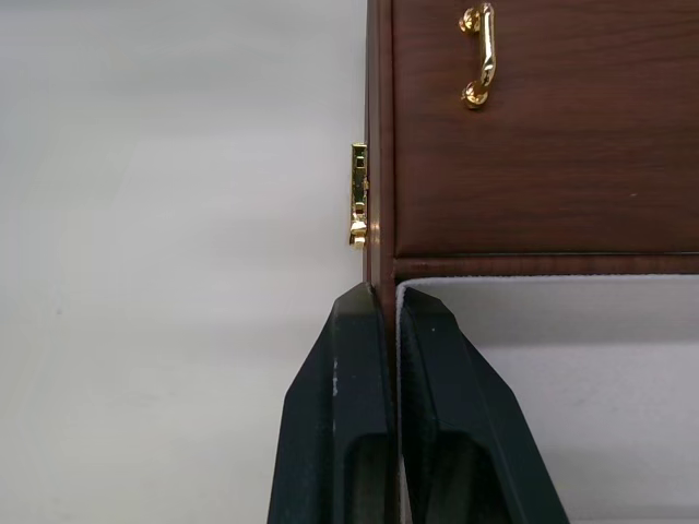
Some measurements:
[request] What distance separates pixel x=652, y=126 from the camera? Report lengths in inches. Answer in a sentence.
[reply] The camera is separated from pixel x=652, y=126 by 3.6 in.
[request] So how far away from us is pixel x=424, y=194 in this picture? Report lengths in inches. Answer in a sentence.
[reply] The depth of pixel x=424, y=194 is 3.4 in.
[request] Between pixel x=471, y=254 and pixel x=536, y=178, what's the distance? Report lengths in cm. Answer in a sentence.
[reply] Pixel x=536, y=178 lies at a distance from pixel x=471, y=254 of about 2.2 cm.
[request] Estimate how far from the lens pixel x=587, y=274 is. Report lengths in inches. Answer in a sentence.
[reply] Looking through the camera, pixel x=587, y=274 is about 3.4 in away.
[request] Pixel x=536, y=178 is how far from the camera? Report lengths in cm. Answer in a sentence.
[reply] Pixel x=536, y=178 appears at a camera distance of 8.8 cm.
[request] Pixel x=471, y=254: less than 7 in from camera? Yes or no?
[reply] yes
